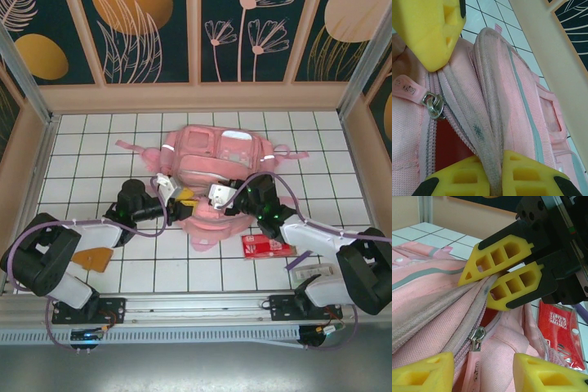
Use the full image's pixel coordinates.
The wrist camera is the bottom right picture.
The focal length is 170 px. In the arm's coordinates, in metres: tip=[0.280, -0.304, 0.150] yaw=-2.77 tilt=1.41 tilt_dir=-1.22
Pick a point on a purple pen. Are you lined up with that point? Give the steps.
Purple pen: pixel (587, 320)
Spot straight below the gripper: (476, 385)
Offset right in the picture ≈ 0.245 m
Offset up in the picture ≈ 0.212 m
Picture right, in the arm's axes = (cos(yaw), sin(yaw)) = (cos(-2.77), sin(-2.77)) = (-0.932, -0.363)
Picture up, in the arm's axes = (-sin(yaw), cos(yaw)) = (0.363, -0.932)
Move = offset right × picture right + offset up × picture up = 0.245 × (-0.932, -0.363) + 0.212 × (0.363, -0.932) = (-0.151, -0.287) m
Goal = tip + move = (0.280, -0.304) + (-0.151, -0.287) = (0.129, -0.591) m
Length of the move = √((-0.151)² + (-0.287)²) = 0.324 m
Lined up (within 0.02 m)? 0.324 ≥ 0.02, so no
